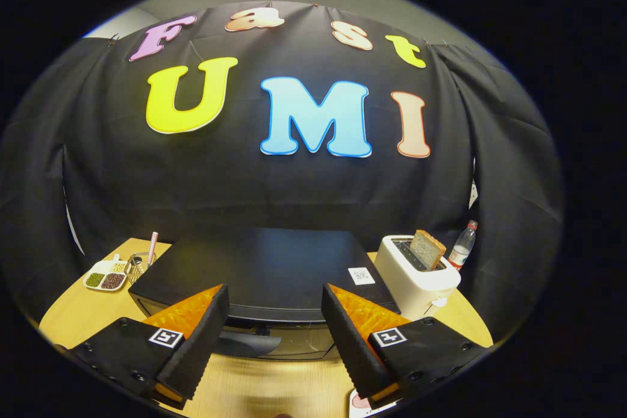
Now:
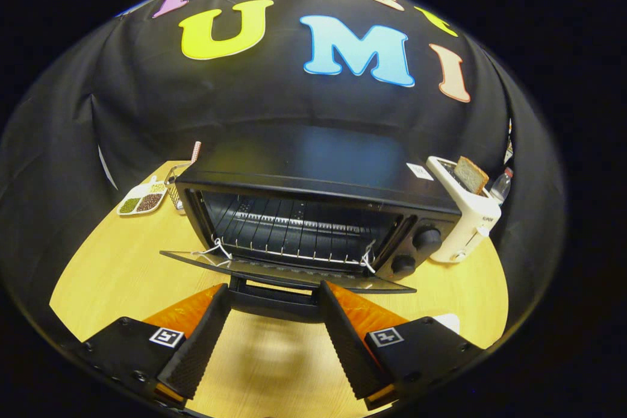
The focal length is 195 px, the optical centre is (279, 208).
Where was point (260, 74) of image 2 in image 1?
[218, 158]
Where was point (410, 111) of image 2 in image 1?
[367, 183]
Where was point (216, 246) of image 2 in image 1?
hidden
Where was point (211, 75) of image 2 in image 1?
[172, 151]
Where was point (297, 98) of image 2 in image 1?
[252, 183]
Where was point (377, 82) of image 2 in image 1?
[334, 157]
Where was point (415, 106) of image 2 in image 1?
[372, 177]
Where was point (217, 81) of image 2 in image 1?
[178, 162]
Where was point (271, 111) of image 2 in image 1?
[227, 196]
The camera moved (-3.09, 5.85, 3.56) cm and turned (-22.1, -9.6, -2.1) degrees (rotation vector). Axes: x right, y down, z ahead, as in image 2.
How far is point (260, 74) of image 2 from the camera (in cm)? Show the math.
In image 1: (218, 158)
Lens distortion: too large to triangulate
Estimated depth ~ 39.6 cm
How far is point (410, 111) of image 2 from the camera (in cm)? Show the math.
In image 1: (367, 183)
Lens distortion: too large to triangulate
Estimated depth ~ 40.8 cm
